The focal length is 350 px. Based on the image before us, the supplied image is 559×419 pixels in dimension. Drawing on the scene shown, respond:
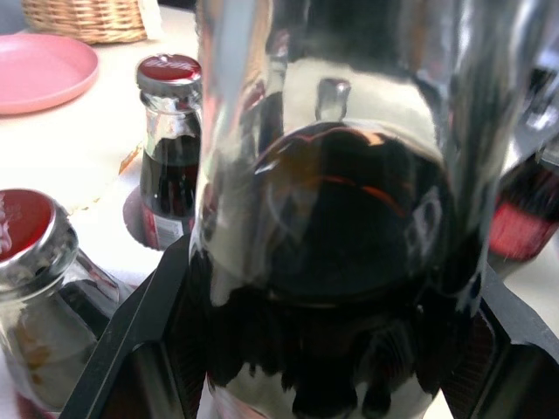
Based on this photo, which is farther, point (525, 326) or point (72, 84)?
point (72, 84)

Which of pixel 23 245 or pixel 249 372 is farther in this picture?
pixel 23 245

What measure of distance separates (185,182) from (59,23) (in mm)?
530

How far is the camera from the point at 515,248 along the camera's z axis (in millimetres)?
245

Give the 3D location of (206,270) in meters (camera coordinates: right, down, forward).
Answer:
(-0.013, 0.011, 0.064)

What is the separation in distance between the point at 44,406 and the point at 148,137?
0.118 meters

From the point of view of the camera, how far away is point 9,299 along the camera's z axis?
0.093 meters

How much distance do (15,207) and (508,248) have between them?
28.4 centimetres

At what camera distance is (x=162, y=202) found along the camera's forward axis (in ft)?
0.609

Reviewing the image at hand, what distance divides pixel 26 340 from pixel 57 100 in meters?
0.421

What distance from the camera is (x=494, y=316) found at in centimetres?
6.2

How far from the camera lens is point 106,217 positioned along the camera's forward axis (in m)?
0.205

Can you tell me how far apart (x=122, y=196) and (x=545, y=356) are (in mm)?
217

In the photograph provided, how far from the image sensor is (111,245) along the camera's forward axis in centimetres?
19.7

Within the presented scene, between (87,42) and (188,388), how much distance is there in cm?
63.6

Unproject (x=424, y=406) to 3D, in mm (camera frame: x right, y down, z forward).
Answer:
(28, 38, 67)

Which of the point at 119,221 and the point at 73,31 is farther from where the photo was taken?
the point at 73,31

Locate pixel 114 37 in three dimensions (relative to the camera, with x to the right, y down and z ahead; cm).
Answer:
(-26.9, -28.2, 55.6)

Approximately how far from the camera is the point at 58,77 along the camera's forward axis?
1.578 feet

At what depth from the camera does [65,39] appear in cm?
52.0

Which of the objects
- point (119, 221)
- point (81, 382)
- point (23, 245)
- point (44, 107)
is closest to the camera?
point (81, 382)

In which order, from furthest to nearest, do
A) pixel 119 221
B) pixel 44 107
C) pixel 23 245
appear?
1. pixel 44 107
2. pixel 119 221
3. pixel 23 245

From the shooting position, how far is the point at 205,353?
6.9 cm
